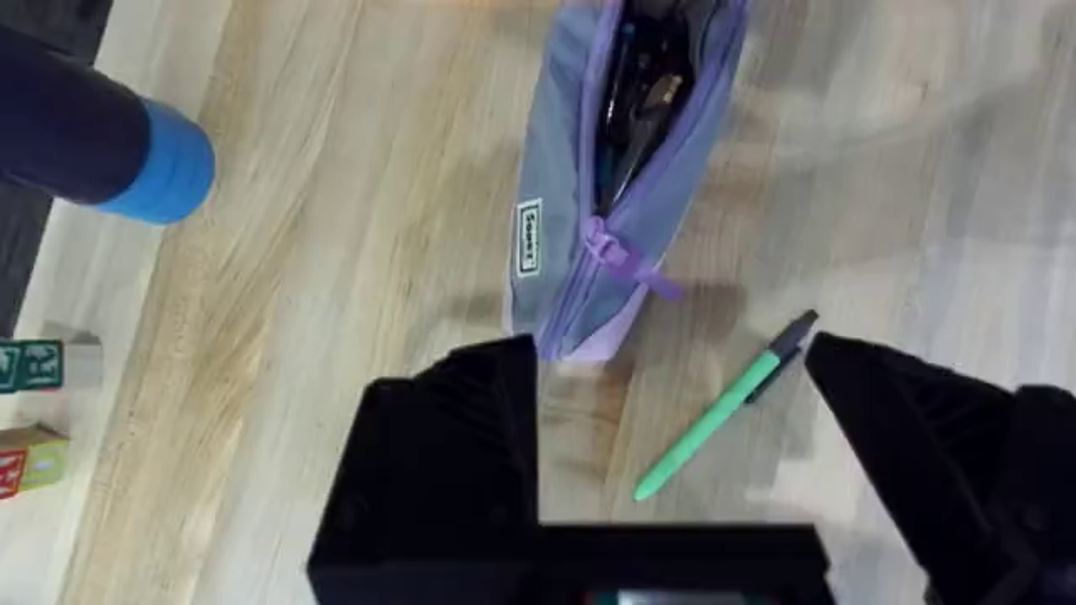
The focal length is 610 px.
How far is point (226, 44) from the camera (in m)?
0.41
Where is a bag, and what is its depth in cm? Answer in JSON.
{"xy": [589, 252], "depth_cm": 27.5}
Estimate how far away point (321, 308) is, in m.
0.39
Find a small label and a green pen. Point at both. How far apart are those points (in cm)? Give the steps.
Small label: pixel (528, 254), depth ≈ 30.4 cm
Green pen: pixel (742, 394), depth ≈ 34.7 cm
Gap in the image plane ≈ 14.2 cm
Depth gap = 34.7 - 30.4 = 4.3 cm
Distance = sqrt(gap in the image plane^2 + depth gap^2) = sqrt(14.2^2 + 4.3^2) = 14.8 cm
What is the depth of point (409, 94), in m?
0.39
